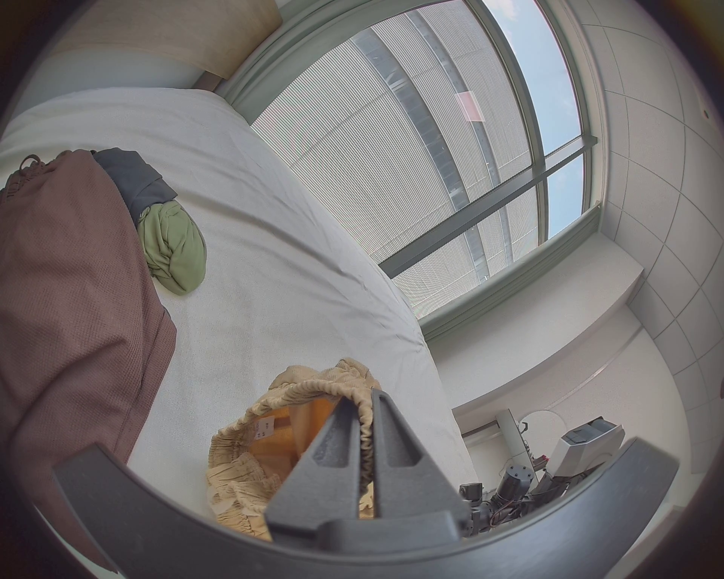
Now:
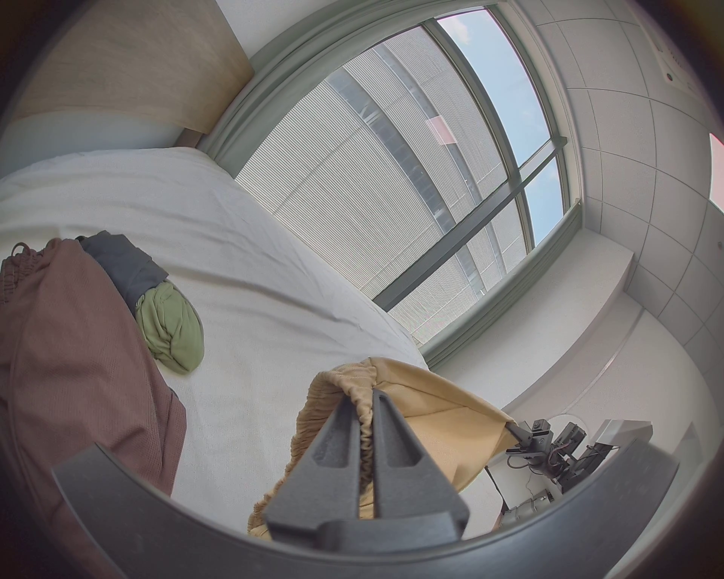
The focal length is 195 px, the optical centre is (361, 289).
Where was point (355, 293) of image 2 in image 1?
[361, 254]
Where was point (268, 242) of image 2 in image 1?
[280, 189]
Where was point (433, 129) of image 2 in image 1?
[461, 104]
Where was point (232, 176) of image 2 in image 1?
[248, 123]
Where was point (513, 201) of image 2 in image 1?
[532, 189]
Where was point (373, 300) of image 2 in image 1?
[378, 265]
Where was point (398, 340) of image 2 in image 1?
[397, 309]
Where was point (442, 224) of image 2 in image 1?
[457, 203]
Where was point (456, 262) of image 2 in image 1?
[464, 243]
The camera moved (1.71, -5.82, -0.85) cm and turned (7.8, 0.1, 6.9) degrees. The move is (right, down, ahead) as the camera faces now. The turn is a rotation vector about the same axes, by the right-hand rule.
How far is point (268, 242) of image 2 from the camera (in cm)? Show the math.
Match in image 1: (280, 189)
Lens distortion: too large to triangulate
Depth by eye: about 69.3 cm
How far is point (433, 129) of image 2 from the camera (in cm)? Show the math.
Match in image 1: (461, 104)
Lens distortion: too large to triangulate
Depth by eye: about 100.7 cm
